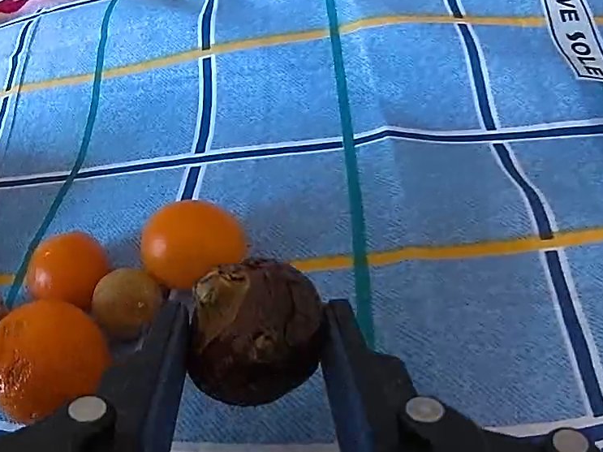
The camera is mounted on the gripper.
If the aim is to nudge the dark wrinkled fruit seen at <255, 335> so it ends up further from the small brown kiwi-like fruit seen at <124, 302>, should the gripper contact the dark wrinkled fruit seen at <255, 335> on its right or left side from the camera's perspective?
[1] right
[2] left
[2] left
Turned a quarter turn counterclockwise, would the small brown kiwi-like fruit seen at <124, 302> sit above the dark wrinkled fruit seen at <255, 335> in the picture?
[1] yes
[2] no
[2] no
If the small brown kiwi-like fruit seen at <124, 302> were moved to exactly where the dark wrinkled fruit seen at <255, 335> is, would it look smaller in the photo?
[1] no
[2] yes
[1] no
